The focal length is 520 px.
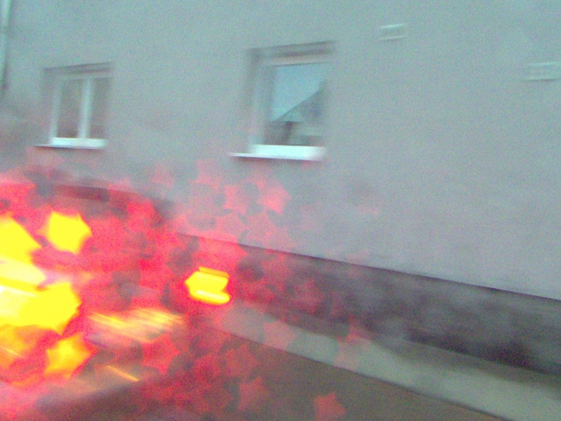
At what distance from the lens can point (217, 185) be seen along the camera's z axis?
266 inches

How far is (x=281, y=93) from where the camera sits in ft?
22.6

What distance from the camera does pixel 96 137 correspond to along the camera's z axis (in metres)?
8.70

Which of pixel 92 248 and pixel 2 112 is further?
pixel 2 112

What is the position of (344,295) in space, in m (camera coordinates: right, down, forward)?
(0.59, 0.75, 4.78)

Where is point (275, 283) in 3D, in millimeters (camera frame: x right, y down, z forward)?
(-42, 699, 5211)

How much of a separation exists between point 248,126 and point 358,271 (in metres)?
2.52

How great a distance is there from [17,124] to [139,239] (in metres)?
7.91

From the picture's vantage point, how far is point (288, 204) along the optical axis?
6092mm

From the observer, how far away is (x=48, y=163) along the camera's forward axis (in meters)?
8.96

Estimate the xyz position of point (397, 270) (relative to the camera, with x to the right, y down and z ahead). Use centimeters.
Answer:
(119, 58, 527)

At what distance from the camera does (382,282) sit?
4759 millimetres

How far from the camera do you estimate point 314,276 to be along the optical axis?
5049mm

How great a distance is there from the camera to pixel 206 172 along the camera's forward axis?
689cm

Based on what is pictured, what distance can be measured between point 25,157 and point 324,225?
6296 mm

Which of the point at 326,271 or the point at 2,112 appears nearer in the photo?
the point at 326,271

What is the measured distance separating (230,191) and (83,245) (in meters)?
3.60

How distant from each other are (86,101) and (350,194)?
5395mm

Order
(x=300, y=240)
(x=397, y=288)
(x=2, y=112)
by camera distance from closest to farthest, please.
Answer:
(x=397, y=288), (x=300, y=240), (x=2, y=112)

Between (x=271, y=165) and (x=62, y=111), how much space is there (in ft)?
16.8

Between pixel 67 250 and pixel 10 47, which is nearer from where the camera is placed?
pixel 67 250

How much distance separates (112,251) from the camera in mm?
2903

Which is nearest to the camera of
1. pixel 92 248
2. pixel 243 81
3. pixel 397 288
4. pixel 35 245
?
pixel 35 245
